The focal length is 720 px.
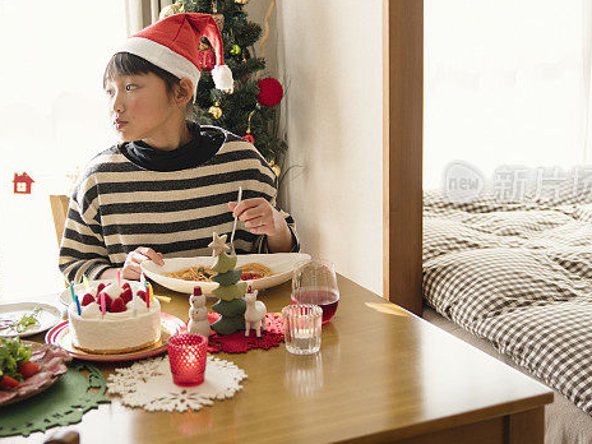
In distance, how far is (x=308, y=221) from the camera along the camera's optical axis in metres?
3.50

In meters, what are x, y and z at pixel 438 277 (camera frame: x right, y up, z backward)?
(0.45, -0.18, -2.40)

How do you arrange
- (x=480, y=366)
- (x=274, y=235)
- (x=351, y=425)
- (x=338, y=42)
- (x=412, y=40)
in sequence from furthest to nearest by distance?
(x=338, y=42) > (x=412, y=40) > (x=274, y=235) > (x=480, y=366) > (x=351, y=425)

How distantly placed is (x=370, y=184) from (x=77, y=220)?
3.87 ft

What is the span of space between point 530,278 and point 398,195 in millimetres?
461

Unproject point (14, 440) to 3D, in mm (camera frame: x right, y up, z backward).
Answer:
(-387, -302, -972)

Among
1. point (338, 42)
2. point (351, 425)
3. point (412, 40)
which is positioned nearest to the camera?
point (351, 425)

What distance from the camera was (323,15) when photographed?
3006mm

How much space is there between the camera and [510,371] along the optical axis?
4.02ft

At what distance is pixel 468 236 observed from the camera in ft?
8.64

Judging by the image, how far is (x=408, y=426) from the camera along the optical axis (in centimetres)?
105

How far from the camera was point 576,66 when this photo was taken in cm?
312

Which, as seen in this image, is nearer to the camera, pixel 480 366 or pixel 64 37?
pixel 480 366

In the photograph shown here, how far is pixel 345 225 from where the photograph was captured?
2.99 meters

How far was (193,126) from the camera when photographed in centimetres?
205

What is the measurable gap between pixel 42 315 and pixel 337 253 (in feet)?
6.00

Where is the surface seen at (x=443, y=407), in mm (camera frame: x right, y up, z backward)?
(213, -271, -1100)

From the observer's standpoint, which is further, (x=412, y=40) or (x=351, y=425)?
(x=412, y=40)

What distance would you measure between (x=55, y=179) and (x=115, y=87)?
1.70m

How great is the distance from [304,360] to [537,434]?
38cm

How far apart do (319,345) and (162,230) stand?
0.73m

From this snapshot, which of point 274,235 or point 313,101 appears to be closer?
point 274,235

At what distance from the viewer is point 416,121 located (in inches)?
91.4
